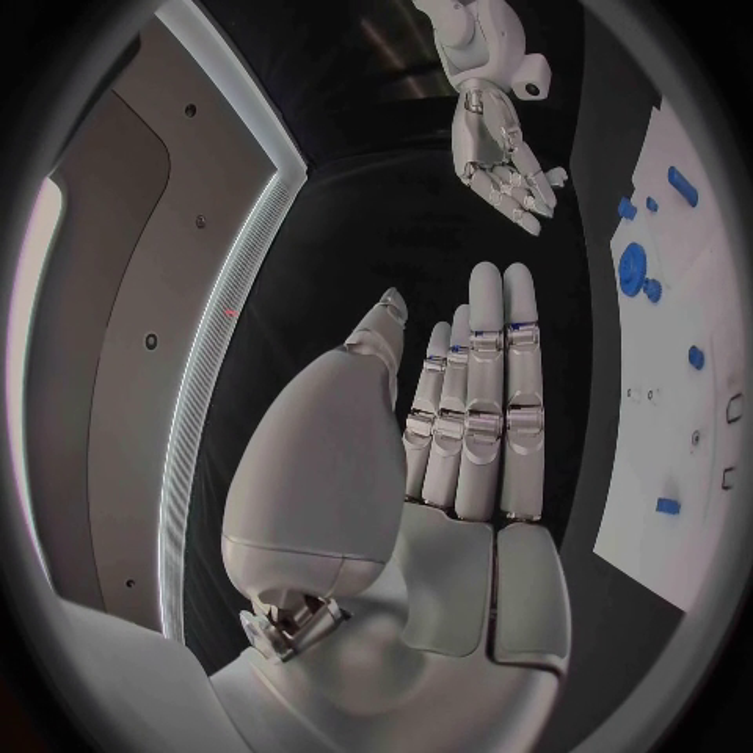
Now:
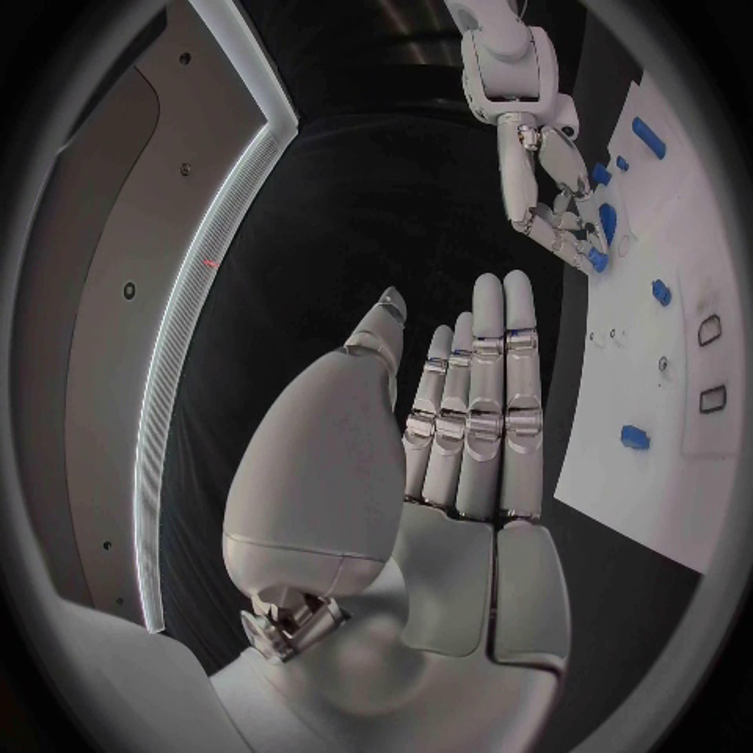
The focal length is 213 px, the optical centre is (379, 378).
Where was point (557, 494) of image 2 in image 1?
[596, 549]
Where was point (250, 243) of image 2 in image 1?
[268, 291]
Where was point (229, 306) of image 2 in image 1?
[251, 355]
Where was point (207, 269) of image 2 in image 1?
[228, 317]
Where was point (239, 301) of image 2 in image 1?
[260, 350]
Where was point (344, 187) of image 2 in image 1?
[358, 229]
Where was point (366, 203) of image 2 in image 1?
[381, 244]
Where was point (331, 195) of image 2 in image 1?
[346, 238]
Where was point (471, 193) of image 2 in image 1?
[485, 223]
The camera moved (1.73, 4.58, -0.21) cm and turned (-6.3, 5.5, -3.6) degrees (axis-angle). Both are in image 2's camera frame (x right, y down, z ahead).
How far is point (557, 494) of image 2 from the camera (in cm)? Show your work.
In image 1: (596, 549)
Lens distortion: too large to triangulate
Depth ≈ 17.5 cm
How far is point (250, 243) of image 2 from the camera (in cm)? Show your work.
In image 1: (268, 291)
Lens distortion: too large to triangulate
Depth ≈ 92.3 cm
